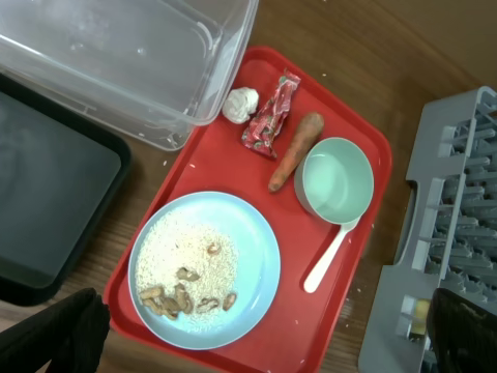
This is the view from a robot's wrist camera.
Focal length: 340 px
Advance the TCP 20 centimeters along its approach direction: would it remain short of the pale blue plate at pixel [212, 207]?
Yes
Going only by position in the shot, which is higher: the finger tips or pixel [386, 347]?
The finger tips
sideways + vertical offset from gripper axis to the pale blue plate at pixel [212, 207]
6.9 centimeters left and 13.4 centimeters down
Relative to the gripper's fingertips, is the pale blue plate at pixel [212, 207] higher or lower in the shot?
Higher
